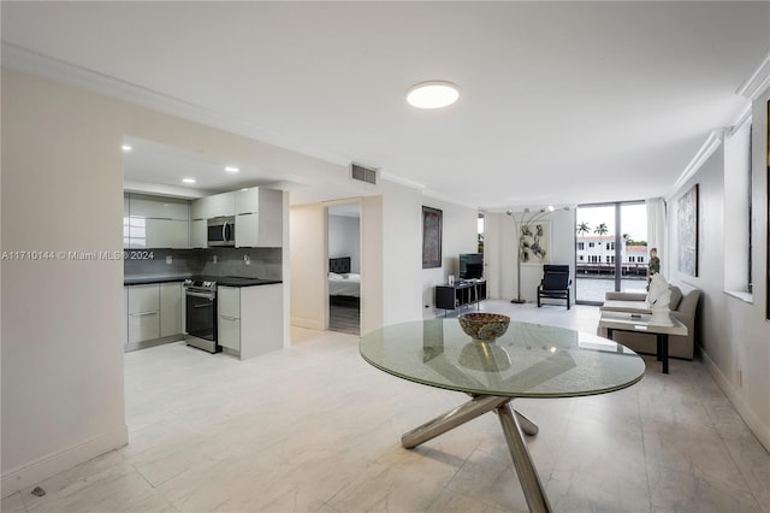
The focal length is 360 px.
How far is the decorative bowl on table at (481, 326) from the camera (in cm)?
215.7
